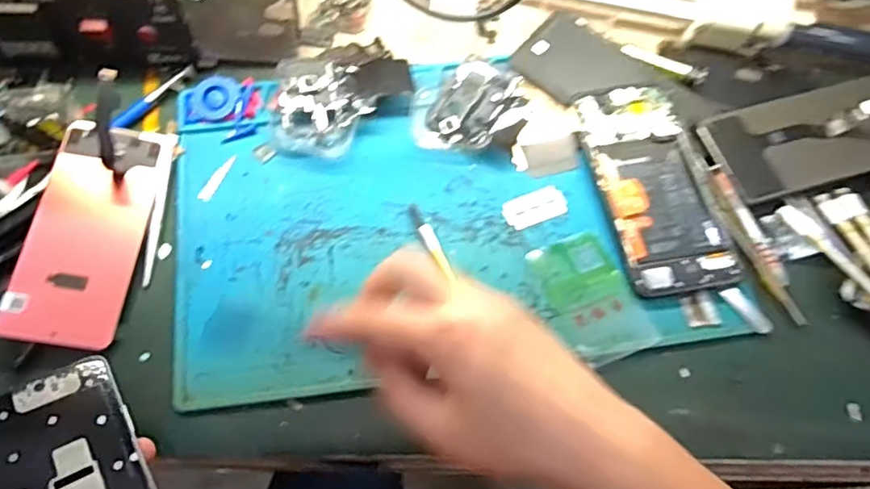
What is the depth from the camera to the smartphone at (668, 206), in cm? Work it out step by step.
Edges: (619, 88), (692, 294)
Physical span parallel to the image plane ≈ 15.6 cm
Span in pixels = √((692 − 619)² + (294 − 88)²) = 219 px
Focal length ≈ 590 px
Distance from the camera = focal length × physical span / span in pixels = 590 × 15.6 / 219 = 42.0 cm
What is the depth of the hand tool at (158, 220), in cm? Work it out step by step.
Edges: (150, 133), (148, 286)
Physical span parallel to the image plane ≈ 11.0 cm
Span in pixels = √((150 − 148)² + (286 − 133)²) = 153 px
Distance from the camera = focal length × physical span / span in pixels = 590 × 11.0 / 153 = 42.4 cm
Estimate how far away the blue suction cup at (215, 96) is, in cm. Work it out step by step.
Edges: (184, 99), (239, 99)
Physical span parallel to the image plane ≈ 4.2 cm
Span in pixels = 239 − 184 = 55 px
Distance from the camera = focal length × physical span / span in pixels = 590 × 4.2 / 55 = 45.1 cm
